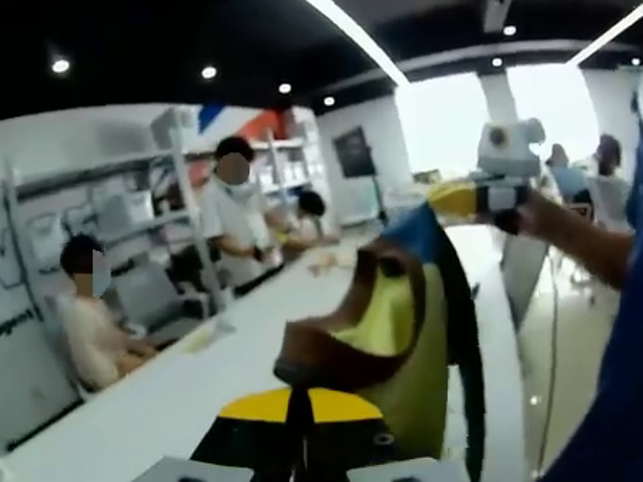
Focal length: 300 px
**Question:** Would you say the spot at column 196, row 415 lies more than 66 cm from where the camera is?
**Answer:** No.

